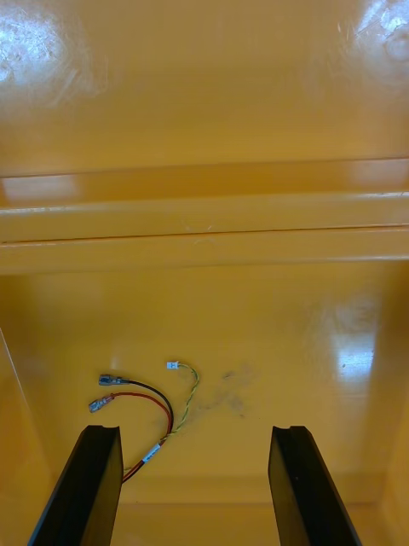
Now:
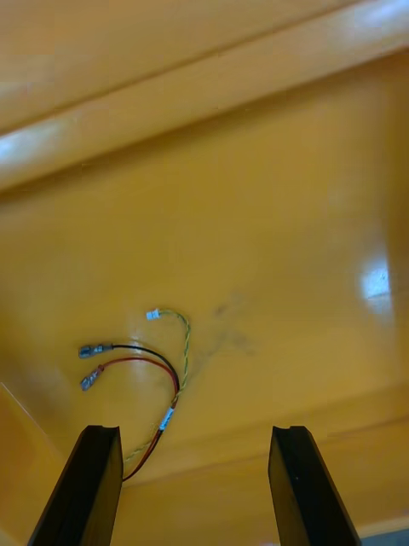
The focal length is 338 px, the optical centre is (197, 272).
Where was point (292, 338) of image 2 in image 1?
[279, 412]
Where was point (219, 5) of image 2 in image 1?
[298, 163]
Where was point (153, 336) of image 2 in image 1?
[165, 382]
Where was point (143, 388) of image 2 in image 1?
[141, 422]
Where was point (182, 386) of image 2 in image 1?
[176, 429]
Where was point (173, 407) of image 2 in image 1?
[160, 444]
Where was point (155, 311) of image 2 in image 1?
[175, 363]
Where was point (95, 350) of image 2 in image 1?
[114, 381]
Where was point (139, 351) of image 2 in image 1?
[149, 391]
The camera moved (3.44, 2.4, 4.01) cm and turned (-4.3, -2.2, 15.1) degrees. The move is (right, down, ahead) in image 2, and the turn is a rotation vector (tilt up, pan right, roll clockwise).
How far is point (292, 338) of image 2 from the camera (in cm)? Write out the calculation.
Same point in image 1: (279, 412)
Lens distortion: small
Without the rotation = (279, 412) rotated by (4.3, 2.2, -15.1) degrees = (321, 358)
Shift in x = 321 - 292 = 29 px
Pixels from centre = 321 - 197 = 124 px
Depth = (focal length × move right - pixels from centre × move ahead) / shift = (338 × 3.44 - 124 × 4.01) / 29 = (1162.72 - 497.24) / 29 = 665.48 / 29 = 22.9 cm
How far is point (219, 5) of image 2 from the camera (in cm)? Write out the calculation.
Same point in image 1: (298, 163)
Lens distortion: too large to triangulate
Depth ≈ 14.0 cm
